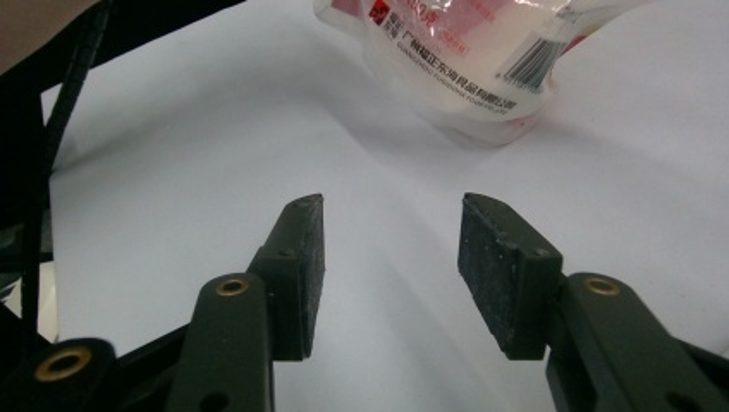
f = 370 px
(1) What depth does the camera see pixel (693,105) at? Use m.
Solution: Approximately 0.177 m.
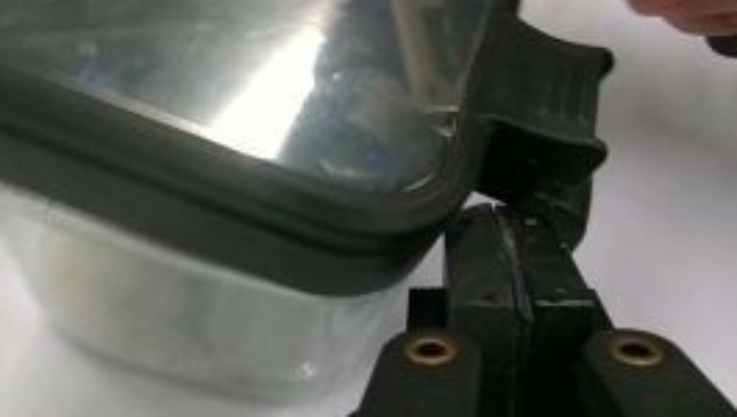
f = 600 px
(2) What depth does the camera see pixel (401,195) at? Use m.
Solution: Approximately 0.076 m.
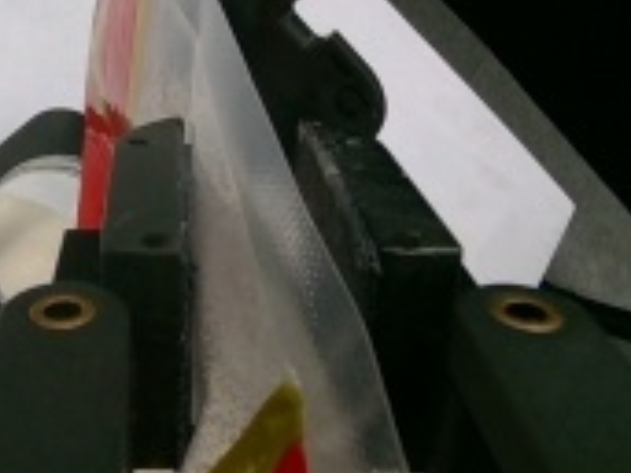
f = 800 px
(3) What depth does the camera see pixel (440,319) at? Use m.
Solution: Approximately 0.087 m.
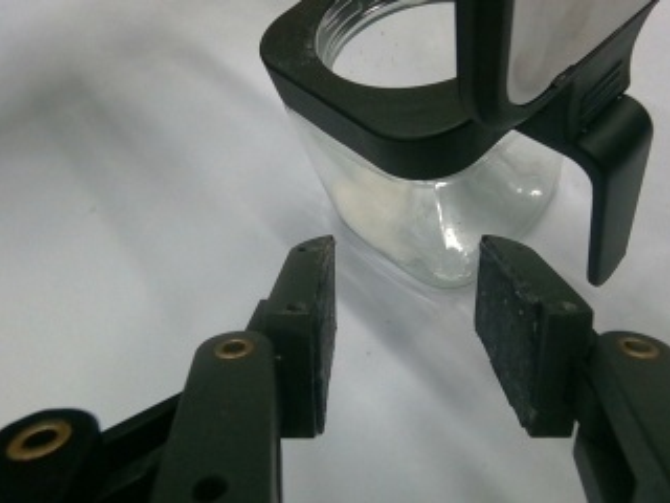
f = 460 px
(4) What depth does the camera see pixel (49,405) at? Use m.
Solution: Approximately 0.187 m.
